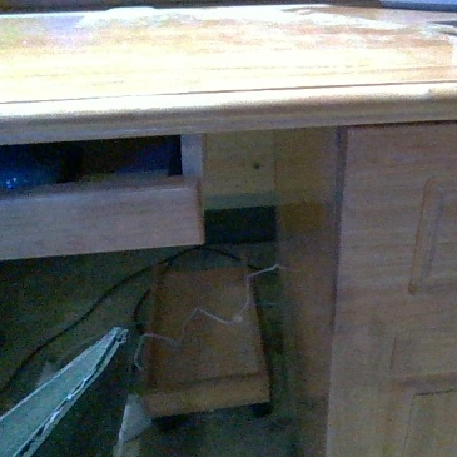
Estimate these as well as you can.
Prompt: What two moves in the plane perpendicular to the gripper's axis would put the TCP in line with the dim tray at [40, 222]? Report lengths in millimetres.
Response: 178 millimetres to the left, 91 millimetres down

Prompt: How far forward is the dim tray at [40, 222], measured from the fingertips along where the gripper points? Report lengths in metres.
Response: 0.220 metres

